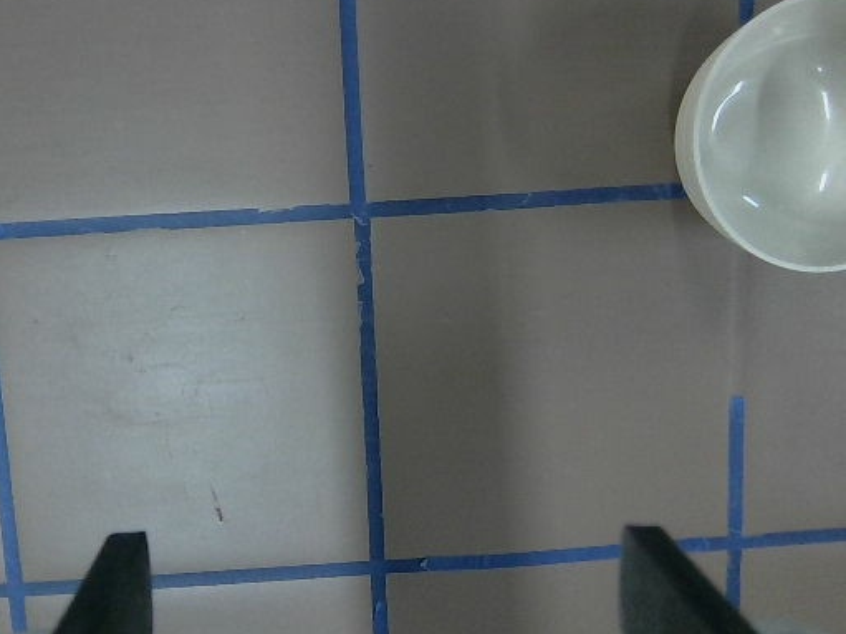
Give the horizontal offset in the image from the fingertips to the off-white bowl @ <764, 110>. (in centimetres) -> right by 25.8 centimetres
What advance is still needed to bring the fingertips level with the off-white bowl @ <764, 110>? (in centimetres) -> about 32.9 centimetres
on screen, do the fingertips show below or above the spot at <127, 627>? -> above
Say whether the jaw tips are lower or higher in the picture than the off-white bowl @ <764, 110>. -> lower
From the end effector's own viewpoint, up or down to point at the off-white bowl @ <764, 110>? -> up
